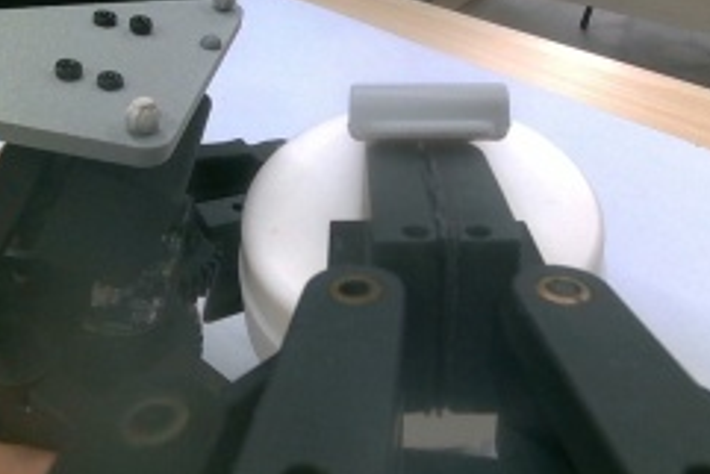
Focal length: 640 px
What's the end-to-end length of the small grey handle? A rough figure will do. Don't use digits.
Three centimetres
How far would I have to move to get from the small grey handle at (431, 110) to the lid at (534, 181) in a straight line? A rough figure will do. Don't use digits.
Three centimetres
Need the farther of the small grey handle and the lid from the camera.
The lid
